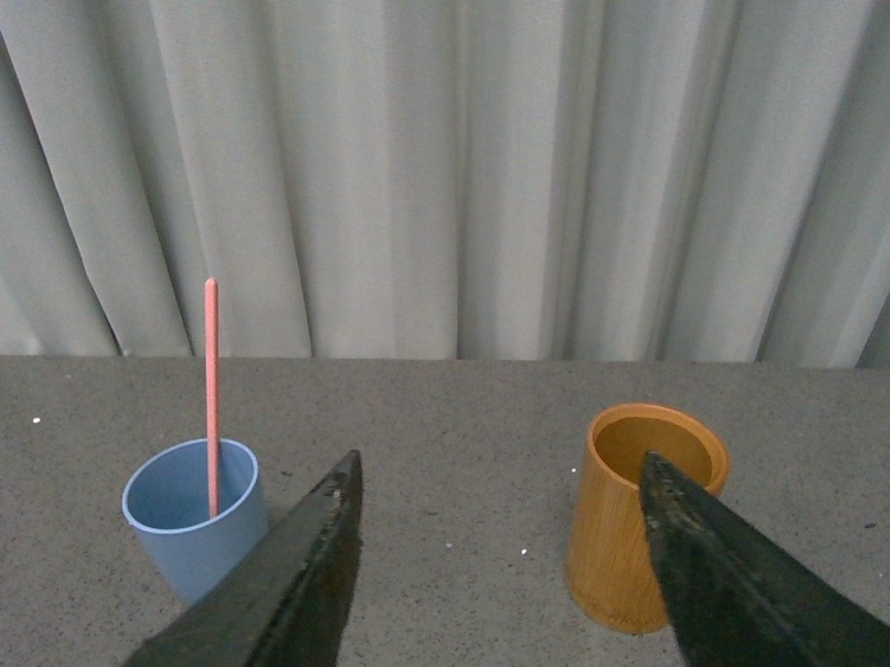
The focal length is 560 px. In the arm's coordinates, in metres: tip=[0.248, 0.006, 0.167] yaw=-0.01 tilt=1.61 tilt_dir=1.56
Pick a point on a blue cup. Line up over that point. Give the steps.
Blue cup: at (192, 548)
Where the gripper would land: below the image
Error right in the image ≈ -0.157 m
Error up in the image ≈ 0.142 m
Image right, in the arm's axes = (cos(yaw), sin(yaw)) = (cos(-0.01), sin(-0.01)) = (1.000, -0.010)
Image up, in the arm's axes = (-sin(yaw), cos(yaw)) = (0.010, 1.000)
Move = error right × image right + error up × image up = -0.157 × (1.000, -0.010) + 0.142 × (0.010, 1.000) = (-0.156, 0.144) m
Target = tip + move = (0.248, 0.006) + (-0.156, 0.144) = (0.092, 0.150) m
Length of the move = √((-0.156)² + 0.144²) = 0.212 m
Lined up already (within 0.02 m)? 0.212 ≥ 0.02, so no
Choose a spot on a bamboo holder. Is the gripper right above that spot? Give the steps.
Bamboo holder: at (609, 575)
Where the gripper would land: below the image
Error right in the image ≈ 0.087 m
Error up in the image ≈ 0.157 m
Image right, in the arm's axes = (cos(yaw), sin(yaw)) = (cos(-0.01), sin(-0.01)) = (1.000, -0.010)
Image up, in the arm's axes = (-sin(yaw), cos(yaw)) = (0.010, 1.000)
Move = error right × image right + error up × image up = 0.087 × (1.000, -0.010) + 0.157 × (0.010, 1.000) = (0.089, 0.156) m
Target = tip + move = (0.248, 0.006) + (0.089, 0.156) = (0.337, 0.162) m
Length of the move = √(0.089² + 0.156²) = 0.180 m
Lined up (within 0.02 m)? 0.180 ≥ 0.02, so no
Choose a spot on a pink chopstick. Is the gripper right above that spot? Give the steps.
Pink chopstick: at (212, 316)
Where the gripper would land: below the image
Error right in the image ≈ -0.158 m
Error up in the image ≈ 0.235 m
Image right, in the arm's axes = (cos(yaw), sin(yaw)) = (cos(-0.01), sin(-0.01)) = (1.000, -0.010)
Image up, in the arm's axes = (-sin(yaw), cos(yaw)) = (0.010, 1.000)
Move = error right × image right + error up × image up = -0.158 × (1.000, -0.010) + 0.235 × (0.010, 1.000) = (-0.156, 0.237) m
Target = tip + move = (0.248, 0.006) + (-0.156, 0.237) = (0.092, 0.243) m
Length of the move = √((-0.156)² + 0.237²) = 0.284 m
Lined up (within 0.02 m)? 0.284 ≥ 0.02, so no
